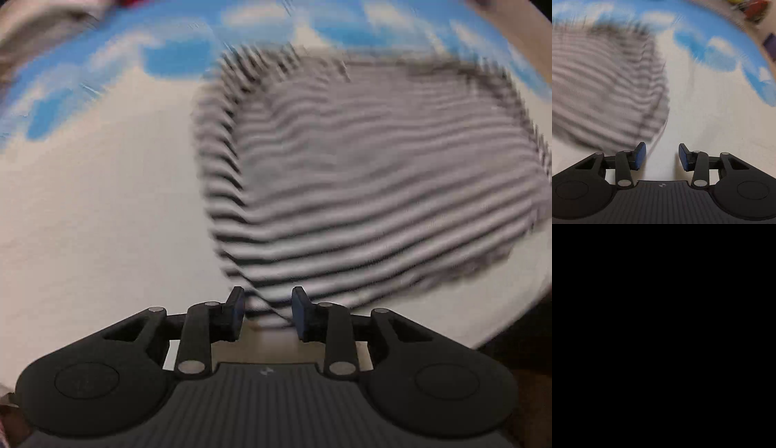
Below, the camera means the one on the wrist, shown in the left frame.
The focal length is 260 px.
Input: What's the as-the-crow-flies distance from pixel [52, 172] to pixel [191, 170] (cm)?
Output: About 22.5 cm, straight-line.
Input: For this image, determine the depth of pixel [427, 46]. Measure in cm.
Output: Its depth is about 32.4 cm.
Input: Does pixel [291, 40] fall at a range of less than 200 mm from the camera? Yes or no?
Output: no
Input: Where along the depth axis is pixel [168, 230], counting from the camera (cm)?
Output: That's 21.3 cm.
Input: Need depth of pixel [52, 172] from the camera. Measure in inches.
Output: I'd estimate 9.9 in.
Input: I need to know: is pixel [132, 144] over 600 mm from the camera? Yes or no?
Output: no
